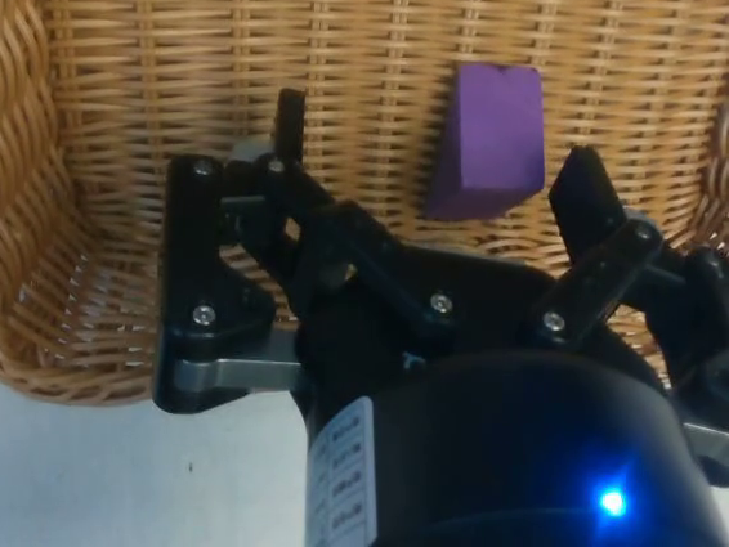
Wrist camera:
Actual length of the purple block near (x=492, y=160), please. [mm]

54 mm

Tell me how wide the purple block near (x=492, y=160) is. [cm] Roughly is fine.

3 cm

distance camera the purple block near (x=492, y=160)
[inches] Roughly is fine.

10 in

